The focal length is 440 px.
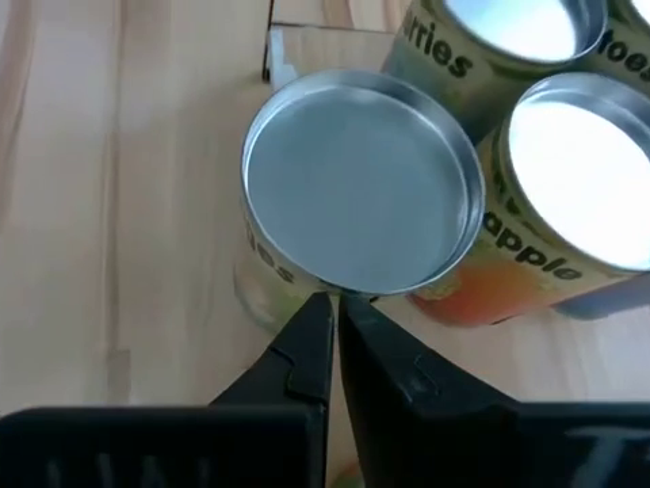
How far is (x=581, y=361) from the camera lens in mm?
222

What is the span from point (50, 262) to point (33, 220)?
2.7 cm

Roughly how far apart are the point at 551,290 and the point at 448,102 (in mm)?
80

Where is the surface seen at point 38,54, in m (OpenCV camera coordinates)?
(-0.183, -0.121, 0.269)

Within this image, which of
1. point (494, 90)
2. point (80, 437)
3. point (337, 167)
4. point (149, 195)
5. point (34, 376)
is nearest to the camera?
point (80, 437)

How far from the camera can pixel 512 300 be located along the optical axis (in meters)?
0.159

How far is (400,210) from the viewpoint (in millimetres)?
127

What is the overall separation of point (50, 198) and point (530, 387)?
271 millimetres

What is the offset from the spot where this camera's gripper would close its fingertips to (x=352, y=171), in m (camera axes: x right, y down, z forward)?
(0.002, -0.040, 0.019)

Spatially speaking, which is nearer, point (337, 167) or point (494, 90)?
point (337, 167)

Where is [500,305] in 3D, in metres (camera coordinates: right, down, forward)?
(0.066, 0.023, 0.169)

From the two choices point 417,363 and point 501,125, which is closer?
point 417,363

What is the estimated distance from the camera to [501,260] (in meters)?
0.144

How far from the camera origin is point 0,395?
20.1 centimetres

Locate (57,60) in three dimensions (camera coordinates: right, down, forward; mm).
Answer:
(-171, -118, 270)

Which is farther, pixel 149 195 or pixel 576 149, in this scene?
pixel 149 195

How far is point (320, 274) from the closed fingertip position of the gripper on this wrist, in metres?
0.014

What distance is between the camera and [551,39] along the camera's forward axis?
152 millimetres

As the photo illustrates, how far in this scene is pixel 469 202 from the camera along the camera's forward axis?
13.3 cm

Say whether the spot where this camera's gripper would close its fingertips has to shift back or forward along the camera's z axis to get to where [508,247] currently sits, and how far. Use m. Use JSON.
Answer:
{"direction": "forward", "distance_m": 0.028}

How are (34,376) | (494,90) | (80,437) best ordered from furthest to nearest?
(34,376)
(494,90)
(80,437)

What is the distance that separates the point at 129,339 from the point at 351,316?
0.174 m

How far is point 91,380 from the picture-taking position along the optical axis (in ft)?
0.695

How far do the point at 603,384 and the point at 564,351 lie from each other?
2.4 centimetres

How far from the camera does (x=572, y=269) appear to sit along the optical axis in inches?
5.08

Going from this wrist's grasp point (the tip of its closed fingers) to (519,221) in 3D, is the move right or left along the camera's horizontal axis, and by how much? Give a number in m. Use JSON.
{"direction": "right", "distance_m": 0.051}
